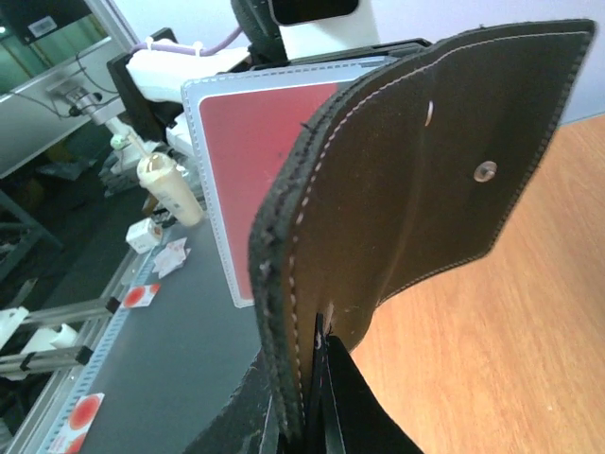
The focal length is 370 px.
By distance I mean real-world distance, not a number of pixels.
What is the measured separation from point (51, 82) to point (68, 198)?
4281 millimetres

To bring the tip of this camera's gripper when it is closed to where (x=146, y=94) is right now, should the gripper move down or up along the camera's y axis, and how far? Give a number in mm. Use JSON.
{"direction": "up", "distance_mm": 193}

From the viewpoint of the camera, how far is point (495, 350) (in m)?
0.411

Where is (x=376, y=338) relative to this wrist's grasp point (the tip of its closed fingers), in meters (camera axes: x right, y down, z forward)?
(0.100, 0.114, 0.389)

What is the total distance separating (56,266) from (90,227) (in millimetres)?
473

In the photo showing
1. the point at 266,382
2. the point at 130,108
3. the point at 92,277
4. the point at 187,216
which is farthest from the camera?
the point at 92,277

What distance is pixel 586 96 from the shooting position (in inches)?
26.08

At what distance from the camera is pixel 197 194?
987 mm

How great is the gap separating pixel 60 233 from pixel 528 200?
164.35 inches

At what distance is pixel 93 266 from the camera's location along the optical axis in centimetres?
287.8

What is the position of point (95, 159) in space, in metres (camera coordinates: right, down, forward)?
(-2.793, -0.885, 5.033)

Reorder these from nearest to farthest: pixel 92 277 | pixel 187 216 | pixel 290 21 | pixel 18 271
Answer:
pixel 290 21, pixel 187 216, pixel 92 277, pixel 18 271

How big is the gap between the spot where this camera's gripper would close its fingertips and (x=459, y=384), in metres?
0.378

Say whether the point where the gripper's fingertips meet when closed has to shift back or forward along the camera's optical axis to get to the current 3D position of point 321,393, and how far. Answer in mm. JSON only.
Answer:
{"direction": "back", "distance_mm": 28}

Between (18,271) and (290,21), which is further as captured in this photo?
(18,271)

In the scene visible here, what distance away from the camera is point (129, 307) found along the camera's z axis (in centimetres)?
75.6

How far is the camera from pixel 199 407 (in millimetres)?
514

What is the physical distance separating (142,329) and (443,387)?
1.752 feet

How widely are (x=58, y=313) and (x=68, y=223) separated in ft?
11.473

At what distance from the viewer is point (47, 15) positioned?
0.809 meters

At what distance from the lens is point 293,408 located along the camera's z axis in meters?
0.070

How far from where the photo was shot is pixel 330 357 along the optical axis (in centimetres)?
7.6

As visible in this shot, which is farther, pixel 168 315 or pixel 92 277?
pixel 92 277

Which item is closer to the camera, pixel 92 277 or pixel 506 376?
pixel 506 376

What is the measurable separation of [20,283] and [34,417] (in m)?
3.237

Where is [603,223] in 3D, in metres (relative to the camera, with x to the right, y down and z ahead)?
(0.386, -0.001, 0.467)

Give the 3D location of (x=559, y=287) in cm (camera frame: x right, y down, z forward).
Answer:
(30.5, 7.4, 43.2)
